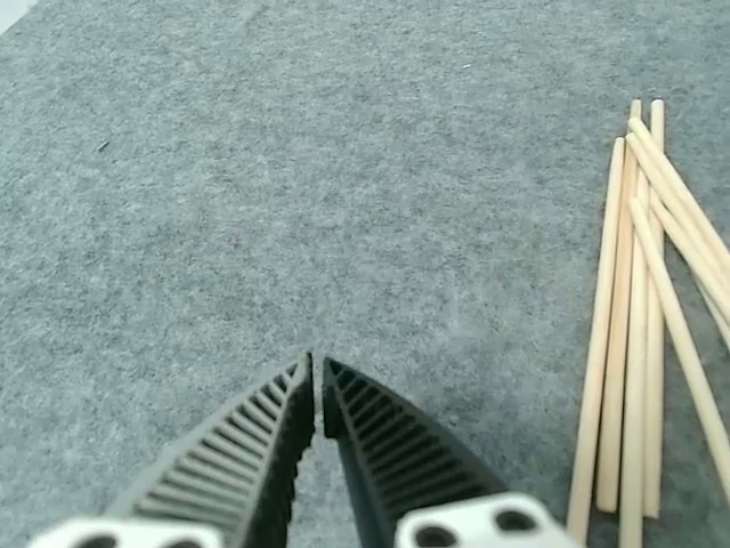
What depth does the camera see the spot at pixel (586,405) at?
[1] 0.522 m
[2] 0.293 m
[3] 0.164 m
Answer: [3]
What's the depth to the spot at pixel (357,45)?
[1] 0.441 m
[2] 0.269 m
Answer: [2]
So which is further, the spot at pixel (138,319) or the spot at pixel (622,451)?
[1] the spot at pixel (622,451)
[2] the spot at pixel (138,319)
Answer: [2]
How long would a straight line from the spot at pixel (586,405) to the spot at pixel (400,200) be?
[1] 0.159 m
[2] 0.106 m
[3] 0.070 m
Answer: [2]
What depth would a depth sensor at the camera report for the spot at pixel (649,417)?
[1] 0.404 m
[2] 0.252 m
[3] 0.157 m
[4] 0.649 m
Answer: [3]
